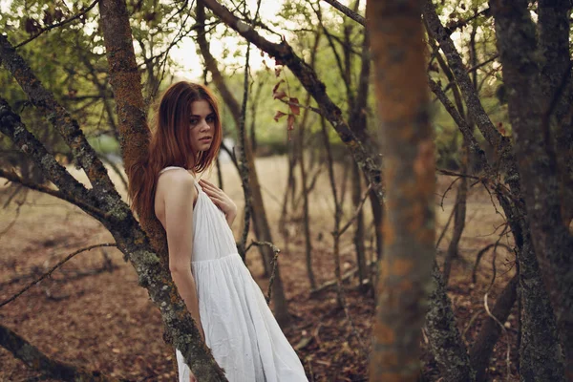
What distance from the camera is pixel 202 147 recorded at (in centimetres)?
230

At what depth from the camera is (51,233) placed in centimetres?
863

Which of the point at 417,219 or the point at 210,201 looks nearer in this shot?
the point at 417,219

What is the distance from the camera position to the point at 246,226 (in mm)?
3172

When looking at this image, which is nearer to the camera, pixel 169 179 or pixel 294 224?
pixel 169 179

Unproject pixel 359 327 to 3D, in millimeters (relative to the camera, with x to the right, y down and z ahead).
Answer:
(739, 1376, 4758)

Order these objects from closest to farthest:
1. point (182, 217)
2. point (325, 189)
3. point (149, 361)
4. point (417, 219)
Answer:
point (417, 219) < point (182, 217) < point (149, 361) < point (325, 189)

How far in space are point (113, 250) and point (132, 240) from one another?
23.3 feet

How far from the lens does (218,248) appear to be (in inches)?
87.8

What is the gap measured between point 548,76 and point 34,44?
3976 millimetres

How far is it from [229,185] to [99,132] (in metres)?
11.4

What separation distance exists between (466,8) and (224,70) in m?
2.27

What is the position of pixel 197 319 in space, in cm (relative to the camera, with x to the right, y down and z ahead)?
(-40, 57, 210)

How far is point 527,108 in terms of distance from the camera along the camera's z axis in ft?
4.49

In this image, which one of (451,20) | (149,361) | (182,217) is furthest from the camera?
(149,361)

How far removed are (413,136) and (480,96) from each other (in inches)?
138

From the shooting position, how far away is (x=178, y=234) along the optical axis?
201cm

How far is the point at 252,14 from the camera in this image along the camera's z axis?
3568mm

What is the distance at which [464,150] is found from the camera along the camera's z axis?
4043mm

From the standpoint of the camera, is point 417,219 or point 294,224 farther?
point 294,224

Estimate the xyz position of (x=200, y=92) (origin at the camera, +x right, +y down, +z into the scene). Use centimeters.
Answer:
(-43, -49, 232)

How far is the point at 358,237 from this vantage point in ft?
18.3

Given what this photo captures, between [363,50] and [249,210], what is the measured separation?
2332mm
